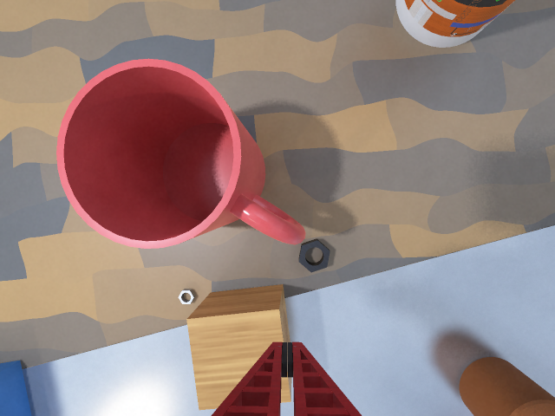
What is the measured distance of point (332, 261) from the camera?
23.2 cm

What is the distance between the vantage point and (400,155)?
8.95 inches

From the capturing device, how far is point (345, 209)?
0.756 ft

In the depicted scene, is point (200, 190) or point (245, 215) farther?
point (200, 190)

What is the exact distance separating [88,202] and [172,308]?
125mm

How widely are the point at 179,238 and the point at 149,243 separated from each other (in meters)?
0.013

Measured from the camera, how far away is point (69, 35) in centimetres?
23.7

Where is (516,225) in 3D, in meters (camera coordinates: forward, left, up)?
(0.225, -0.161, -0.012)

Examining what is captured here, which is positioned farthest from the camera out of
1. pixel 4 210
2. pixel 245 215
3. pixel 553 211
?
pixel 4 210

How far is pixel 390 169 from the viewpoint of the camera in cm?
22.8

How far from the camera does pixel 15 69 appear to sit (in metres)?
0.240

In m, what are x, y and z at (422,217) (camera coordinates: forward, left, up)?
(0.228, -0.099, -0.007)

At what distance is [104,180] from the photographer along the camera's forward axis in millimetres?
160

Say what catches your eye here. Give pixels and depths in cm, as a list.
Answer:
- nut (317, 264): 22.4 cm
- block (235, 339): 18.4 cm
- cylinder (503, 391): 19.3 cm
- mug (162, 159): 22.9 cm

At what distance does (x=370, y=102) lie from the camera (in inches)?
8.94

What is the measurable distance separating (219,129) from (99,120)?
91mm

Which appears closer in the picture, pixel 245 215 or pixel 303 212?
pixel 245 215

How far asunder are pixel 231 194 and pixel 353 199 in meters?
0.122
